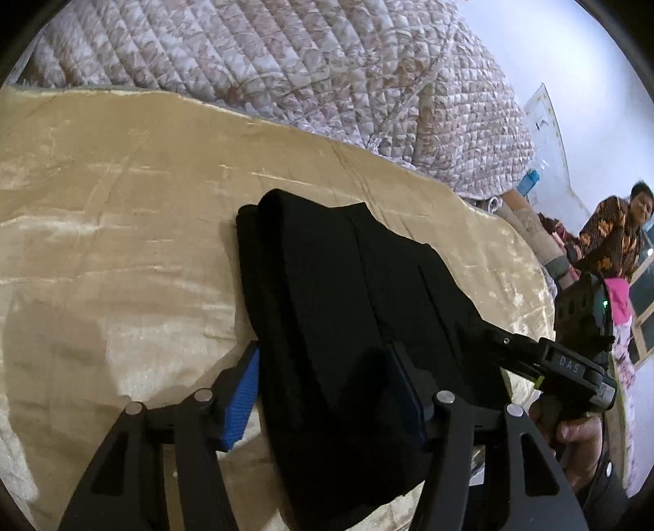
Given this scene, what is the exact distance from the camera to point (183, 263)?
12.4 cm

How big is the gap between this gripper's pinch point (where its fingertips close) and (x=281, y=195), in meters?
0.091

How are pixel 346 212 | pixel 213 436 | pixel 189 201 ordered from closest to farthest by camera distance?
pixel 213 436
pixel 189 201
pixel 346 212

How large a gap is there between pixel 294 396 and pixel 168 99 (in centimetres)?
36.8

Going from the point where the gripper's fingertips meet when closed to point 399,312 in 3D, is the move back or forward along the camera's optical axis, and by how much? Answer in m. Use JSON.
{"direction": "forward", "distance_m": 0.030}

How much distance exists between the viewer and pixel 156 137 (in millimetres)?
174

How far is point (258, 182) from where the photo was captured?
20.5cm

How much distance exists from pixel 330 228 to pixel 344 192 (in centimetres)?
12.7

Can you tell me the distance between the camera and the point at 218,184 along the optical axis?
0.177m

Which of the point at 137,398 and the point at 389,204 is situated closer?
the point at 137,398

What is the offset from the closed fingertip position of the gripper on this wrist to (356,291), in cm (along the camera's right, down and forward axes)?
(1.9, -2.8, 1.4)

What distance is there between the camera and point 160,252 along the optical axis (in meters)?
0.120

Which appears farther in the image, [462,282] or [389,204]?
[389,204]

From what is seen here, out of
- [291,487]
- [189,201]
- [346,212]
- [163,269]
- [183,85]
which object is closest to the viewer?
[291,487]

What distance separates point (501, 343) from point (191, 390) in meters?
0.191

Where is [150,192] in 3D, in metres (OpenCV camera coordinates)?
(-0.121, -0.061, 0.138)

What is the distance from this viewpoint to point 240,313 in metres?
0.125

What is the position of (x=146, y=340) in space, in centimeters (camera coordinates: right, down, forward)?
(-8.0, 2.8, 9.1)

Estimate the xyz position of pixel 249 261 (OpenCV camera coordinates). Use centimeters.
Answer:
(-4.3, -1.0, 14.0)

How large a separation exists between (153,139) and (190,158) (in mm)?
52

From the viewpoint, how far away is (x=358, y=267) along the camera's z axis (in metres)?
0.157

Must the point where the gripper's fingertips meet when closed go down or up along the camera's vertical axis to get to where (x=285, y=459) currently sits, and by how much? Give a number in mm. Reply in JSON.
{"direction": "down", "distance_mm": 42}

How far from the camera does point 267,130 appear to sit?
286mm

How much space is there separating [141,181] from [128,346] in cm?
12.4

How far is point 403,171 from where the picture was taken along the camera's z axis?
0.427 meters

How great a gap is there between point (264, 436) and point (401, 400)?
0.200ft

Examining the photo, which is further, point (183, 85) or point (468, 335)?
point (183, 85)
